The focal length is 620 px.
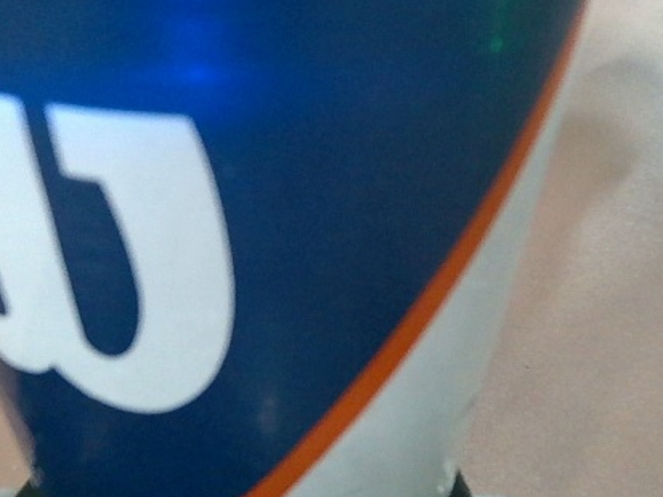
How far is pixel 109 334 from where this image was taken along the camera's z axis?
6.1 centimetres

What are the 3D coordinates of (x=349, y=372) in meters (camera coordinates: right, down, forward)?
(0.002, 0.013, 0.065)

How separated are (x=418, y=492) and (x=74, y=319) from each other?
0.050 m

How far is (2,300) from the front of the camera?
6.3cm

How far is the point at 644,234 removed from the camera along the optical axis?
35.2cm

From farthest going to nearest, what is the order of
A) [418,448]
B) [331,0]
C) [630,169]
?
1. [630,169]
2. [418,448]
3. [331,0]

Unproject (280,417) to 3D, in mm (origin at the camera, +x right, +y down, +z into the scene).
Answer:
(-5, 18, 66)

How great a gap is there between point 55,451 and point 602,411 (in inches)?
9.19

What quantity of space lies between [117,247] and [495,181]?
0.126 ft

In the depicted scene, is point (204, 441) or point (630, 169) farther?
point (630, 169)

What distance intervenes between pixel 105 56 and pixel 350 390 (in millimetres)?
41

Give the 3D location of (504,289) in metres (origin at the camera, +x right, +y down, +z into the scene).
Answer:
(0.027, 0.006, 0.100)

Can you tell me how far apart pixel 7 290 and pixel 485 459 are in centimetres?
20.8

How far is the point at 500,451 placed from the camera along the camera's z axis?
237mm

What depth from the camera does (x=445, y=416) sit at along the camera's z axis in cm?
7.9

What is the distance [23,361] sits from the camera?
6.7cm

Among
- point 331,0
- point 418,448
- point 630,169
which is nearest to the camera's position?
point 331,0

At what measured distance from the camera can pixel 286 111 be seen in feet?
0.165

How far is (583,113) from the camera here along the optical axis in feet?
1.529

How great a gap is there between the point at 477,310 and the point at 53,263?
0.050 meters

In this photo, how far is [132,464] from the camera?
0.232 feet

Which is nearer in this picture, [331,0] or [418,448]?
[331,0]

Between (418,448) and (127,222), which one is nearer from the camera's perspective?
(127,222)
